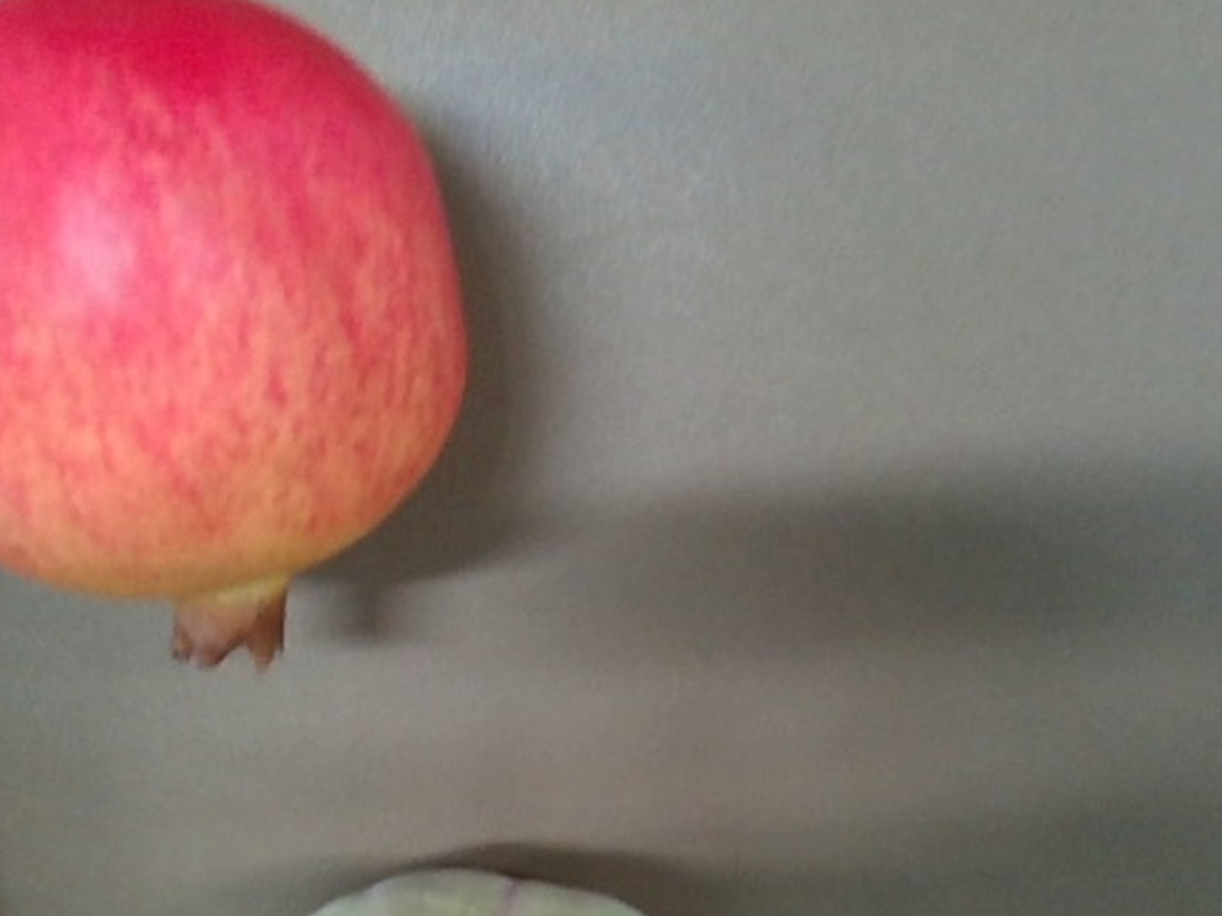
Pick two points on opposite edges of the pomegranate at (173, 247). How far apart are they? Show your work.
Physical span ≈ 7.2 cm
Endpoints: (10, 568), (290, 17)
Span in pixels = √((290 - 10)² + (568 - 17)²) = 618 px
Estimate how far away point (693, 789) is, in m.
0.191
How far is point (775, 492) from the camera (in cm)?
18.0
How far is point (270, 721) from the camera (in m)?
0.196
